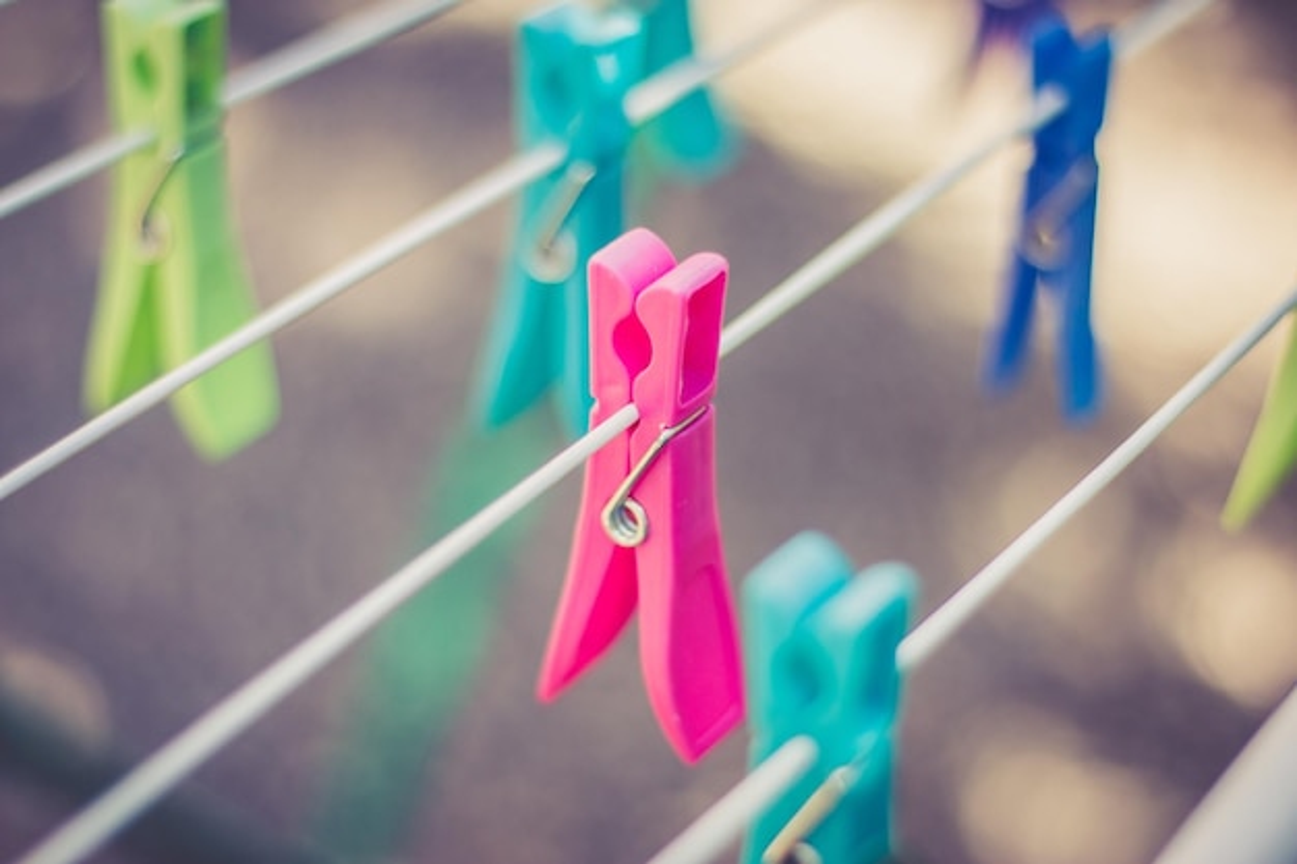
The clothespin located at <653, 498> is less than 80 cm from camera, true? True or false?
true

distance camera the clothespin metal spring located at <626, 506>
34.4 cm

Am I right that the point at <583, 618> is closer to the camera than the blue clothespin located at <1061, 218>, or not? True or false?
true

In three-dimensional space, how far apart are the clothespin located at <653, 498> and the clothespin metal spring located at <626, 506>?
0.6 cm

